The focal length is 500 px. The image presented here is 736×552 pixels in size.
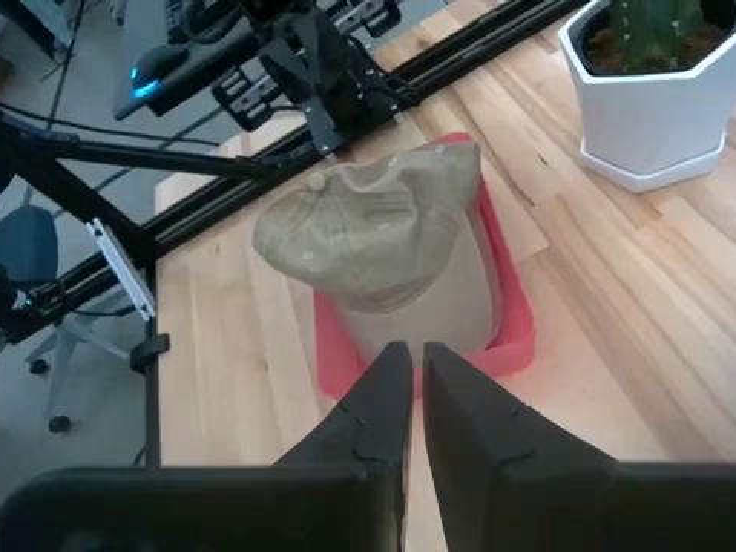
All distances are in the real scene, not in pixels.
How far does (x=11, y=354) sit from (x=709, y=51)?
267.4 centimetres

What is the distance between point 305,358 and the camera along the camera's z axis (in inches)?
20.94

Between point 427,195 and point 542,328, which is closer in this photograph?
point 427,195

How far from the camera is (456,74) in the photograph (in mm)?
673

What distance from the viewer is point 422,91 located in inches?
26.73

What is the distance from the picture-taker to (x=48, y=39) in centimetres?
459.2

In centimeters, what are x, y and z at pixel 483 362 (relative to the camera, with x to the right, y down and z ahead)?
(9.2, 6.9, 39.4)

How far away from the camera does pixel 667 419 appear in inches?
14.39

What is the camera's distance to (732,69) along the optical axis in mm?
365

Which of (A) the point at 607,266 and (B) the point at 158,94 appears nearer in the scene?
(A) the point at 607,266

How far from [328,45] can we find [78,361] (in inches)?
78.56

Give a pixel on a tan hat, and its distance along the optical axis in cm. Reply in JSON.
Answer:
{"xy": [374, 230], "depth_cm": 39.9}

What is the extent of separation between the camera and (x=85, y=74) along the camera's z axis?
394.0 cm

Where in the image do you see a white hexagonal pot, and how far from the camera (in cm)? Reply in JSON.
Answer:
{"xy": [658, 85], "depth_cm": 36.4}

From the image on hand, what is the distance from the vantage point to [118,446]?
166.4 centimetres

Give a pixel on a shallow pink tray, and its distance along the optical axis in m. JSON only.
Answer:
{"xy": [511, 307], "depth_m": 0.437}

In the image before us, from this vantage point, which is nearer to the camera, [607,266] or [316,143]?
[607,266]

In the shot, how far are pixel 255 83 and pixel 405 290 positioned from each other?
253mm

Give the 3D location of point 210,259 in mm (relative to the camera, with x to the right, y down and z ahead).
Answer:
(-217, -22, 691)

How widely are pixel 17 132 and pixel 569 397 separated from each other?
64.2cm
